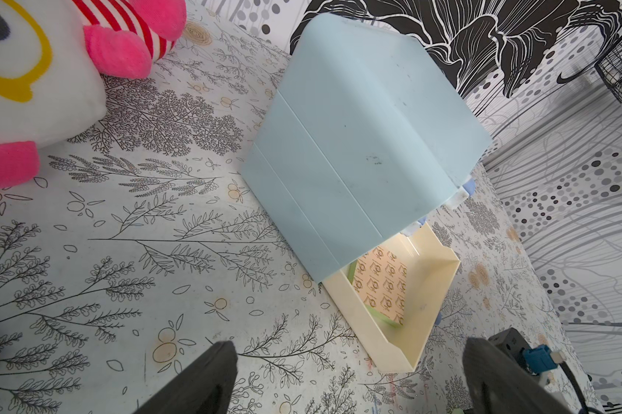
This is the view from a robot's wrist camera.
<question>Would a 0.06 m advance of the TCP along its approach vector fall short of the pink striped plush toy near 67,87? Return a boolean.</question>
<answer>true</answer>
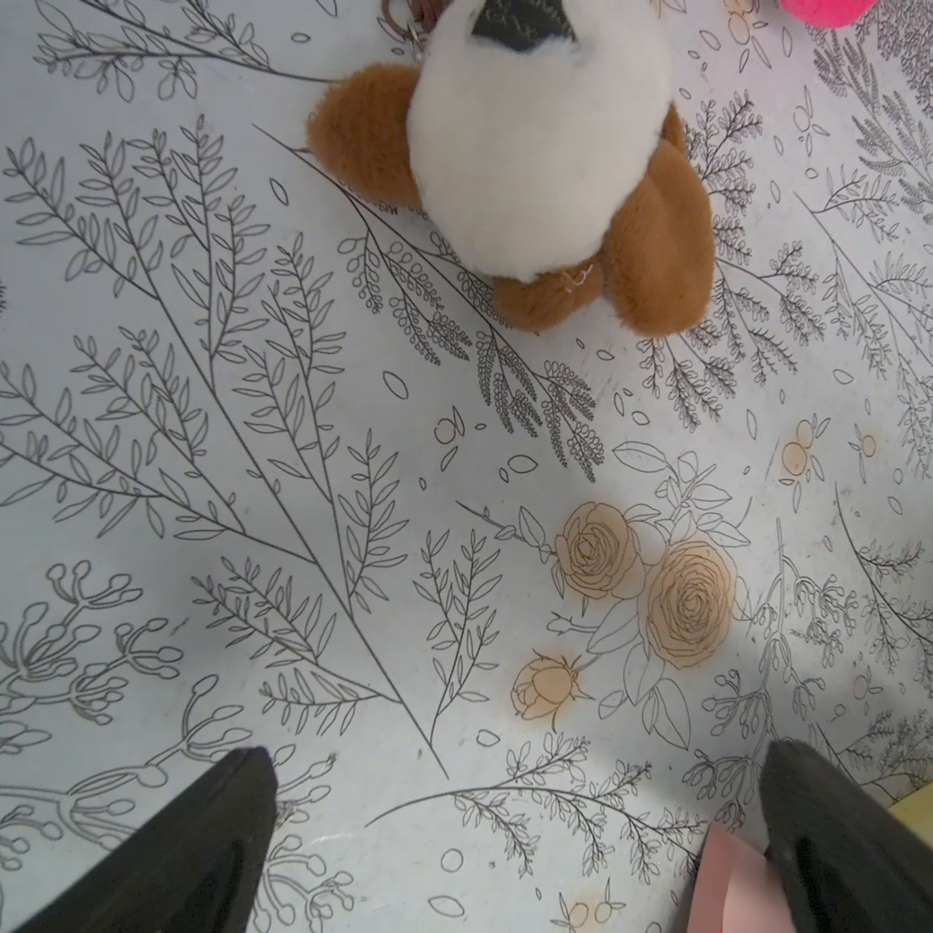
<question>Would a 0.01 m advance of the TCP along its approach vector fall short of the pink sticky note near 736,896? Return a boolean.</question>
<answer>true</answer>
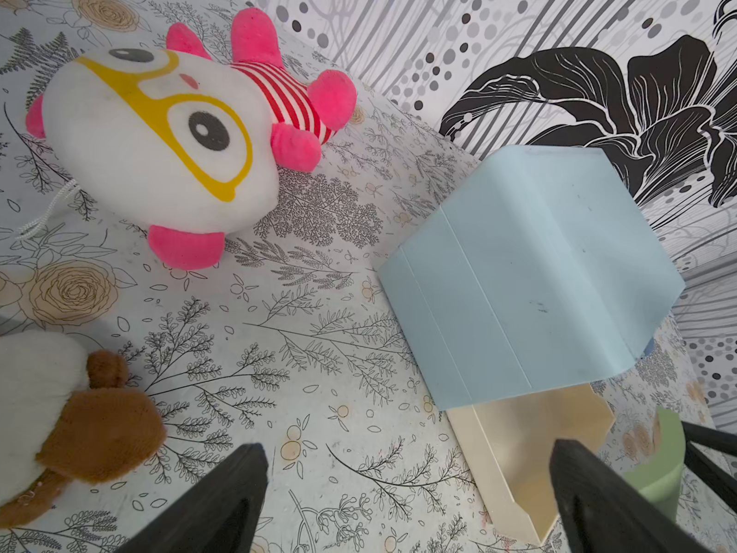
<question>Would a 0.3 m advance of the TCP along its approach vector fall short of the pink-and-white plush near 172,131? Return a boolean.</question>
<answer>false</answer>
